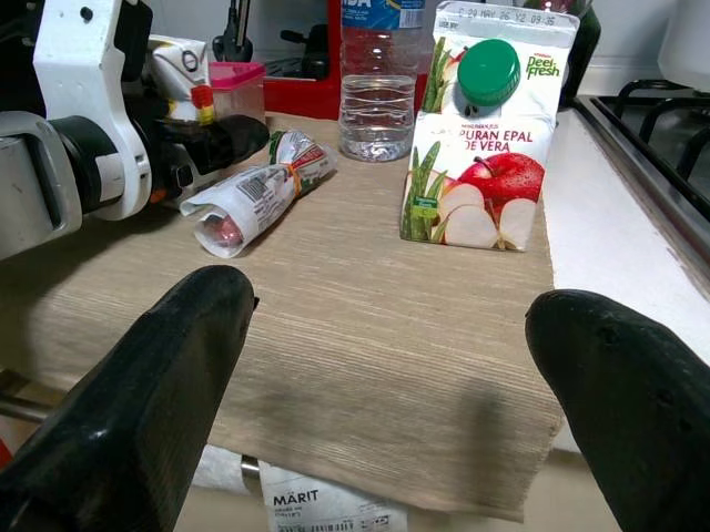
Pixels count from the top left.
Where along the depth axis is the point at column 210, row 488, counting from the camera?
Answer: 9.2 inches
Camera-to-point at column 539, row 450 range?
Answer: 6.5 inches
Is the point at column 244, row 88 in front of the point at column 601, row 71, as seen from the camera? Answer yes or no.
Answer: yes
